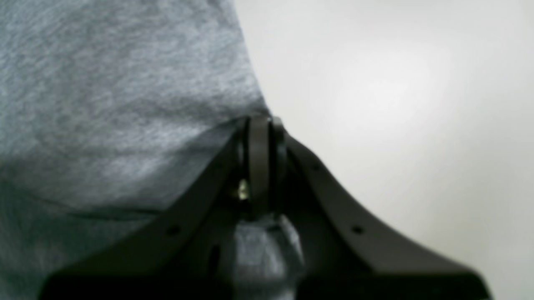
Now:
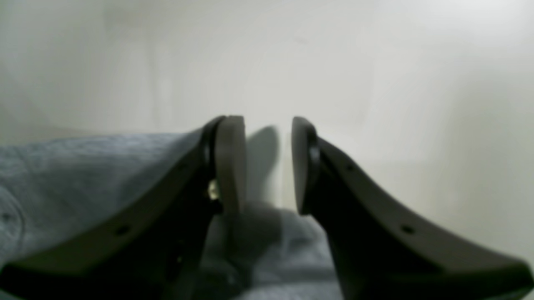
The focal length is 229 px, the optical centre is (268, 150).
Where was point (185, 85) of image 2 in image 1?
out of view
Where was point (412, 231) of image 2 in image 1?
on the gripper
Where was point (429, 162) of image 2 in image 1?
out of view
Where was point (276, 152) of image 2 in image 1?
out of view
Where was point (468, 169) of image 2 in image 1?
out of view
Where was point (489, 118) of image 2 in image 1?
out of view
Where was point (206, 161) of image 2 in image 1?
on the gripper
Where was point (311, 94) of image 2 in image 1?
out of view
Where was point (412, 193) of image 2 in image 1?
out of view
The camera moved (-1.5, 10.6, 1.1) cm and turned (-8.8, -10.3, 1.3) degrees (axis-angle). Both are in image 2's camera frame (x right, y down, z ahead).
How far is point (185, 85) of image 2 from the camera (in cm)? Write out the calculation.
Match in image 1: out of view, so can't triangulate
Estimated depth ~ 12.8 cm
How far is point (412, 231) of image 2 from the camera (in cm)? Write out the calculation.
Match in image 1: it moves with the camera, so can't triangulate
Estimated depth ~ 5.5 cm
